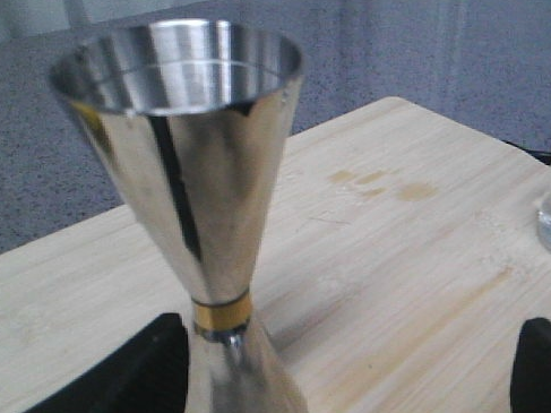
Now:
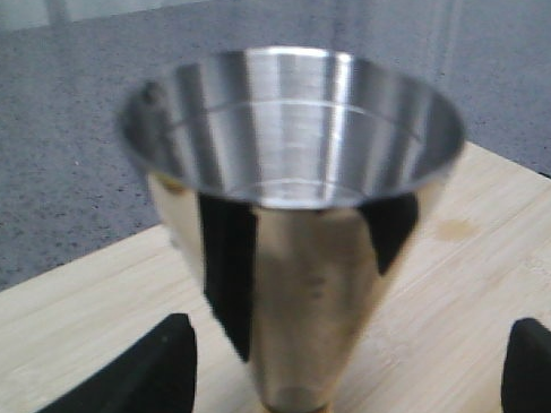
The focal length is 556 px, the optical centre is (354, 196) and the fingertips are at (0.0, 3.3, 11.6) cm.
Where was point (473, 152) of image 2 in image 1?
[445, 124]
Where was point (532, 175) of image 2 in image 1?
[495, 143]
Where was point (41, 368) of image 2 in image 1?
[46, 305]
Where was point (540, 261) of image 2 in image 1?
[488, 216]
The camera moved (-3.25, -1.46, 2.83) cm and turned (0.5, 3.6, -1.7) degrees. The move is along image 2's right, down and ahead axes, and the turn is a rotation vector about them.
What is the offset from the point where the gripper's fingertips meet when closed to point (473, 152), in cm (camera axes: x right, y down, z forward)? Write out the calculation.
Match in image 1: (445, 124)
Lens distortion: small
Without the rotation = (445, 124) rotated by (-0.5, -3.6, 1.7) degrees = (411, 132)
Shift in x = 411 - 473 = -62 px
Pixels from centre = 411 - 354 = 57 px
Depth = (focal length * move right - pixels from centre * move ahead) / shift = (556 * (-3.25) - 57 * 2.83) / (-62) = (-1807 - 161.31) / (-62) = -1968.31 / (-62) = 31.7 cm
Right of the camera = (x - centre x) * depth / focal length = (473 - 354) * 31.7 / 556 = 6.8 cm
Down from the camera = (y - centre y) * depth / focal length = (152 - 196) * 31.7 / 556 = -2.5 cm
From the fingertips = (right, down, depth) - fingertips = (6.8, -2.5, 31.7) - (0.0, 3.3, 11.6) = (6.8, -5.8, 20.1) cm
Between the fingers? no
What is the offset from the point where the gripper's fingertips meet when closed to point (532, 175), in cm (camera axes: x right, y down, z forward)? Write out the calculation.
Match in image 1: (495, 143)
Lens distortion: small
Without the rotation = (495, 143) rotated by (-0.5, -3.6, 1.7) degrees = (460, 152)
Shift in x = 460 - 532 = -72 px
Pixels from centre = 460 - 354 = 106 px
Depth = (focal length * move right - pixels from centre * move ahead) / shift = (556 * (-3.25) - 106 * 2.83) / (-72) = (-1807 - 299.98) / (-72) = -2106.98 / (-72) = 29.3 cm
Right of the camera = (x - centre x) * depth / focal length = (532 - 354) * 29.3 / 556 = 9.4 cm
Down from the camera = (y - centre y) * depth / focal length = (175 - 196) * 29.3 / 556 = -1.1 cm
From the fingertips = (right, down, depth) - fingertips = (9.4, -1.1, 29.3) - (0.0, 3.3, 11.6) = (9.4, -4.4, 17.7) cm
Between the fingers? no
